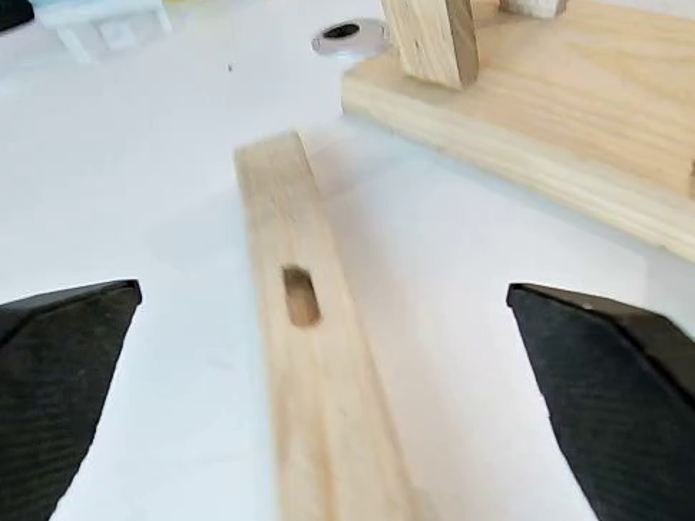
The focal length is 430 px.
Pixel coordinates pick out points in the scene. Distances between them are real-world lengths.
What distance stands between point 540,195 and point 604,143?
1.13 inches

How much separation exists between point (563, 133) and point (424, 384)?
0.380ft

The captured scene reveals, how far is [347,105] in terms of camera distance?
0.801ft

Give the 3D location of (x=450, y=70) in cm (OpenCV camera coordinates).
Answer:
(4.7, -8.7, 20.4)

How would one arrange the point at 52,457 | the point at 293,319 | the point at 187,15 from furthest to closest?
1. the point at 187,15
2. the point at 293,319
3. the point at 52,457

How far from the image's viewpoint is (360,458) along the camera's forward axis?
113 mm

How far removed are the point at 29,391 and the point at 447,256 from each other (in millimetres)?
141

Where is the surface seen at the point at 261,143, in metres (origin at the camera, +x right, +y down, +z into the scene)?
(-0.043, -0.058, 0.214)

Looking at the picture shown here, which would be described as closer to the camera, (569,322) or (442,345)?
(569,322)

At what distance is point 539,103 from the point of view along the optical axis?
0.638 feet

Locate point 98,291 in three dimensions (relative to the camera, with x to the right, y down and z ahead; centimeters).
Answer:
(-4.9, 0.6, 8.2)

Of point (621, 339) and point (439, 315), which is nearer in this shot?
point (621, 339)

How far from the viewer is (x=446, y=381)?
139mm

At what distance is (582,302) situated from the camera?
0.262ft

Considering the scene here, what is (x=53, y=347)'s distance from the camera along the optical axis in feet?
0.22

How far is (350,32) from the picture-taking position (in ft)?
1.01

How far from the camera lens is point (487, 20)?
0.25 metres

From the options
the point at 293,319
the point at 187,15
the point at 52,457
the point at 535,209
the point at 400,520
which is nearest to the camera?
the point at 52,457

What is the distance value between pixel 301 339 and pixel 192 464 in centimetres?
4.9

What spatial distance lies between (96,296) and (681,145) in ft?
0.64

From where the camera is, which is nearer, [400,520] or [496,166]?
[400,520]

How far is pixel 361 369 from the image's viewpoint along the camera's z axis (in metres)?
0.13

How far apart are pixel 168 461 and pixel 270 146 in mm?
145
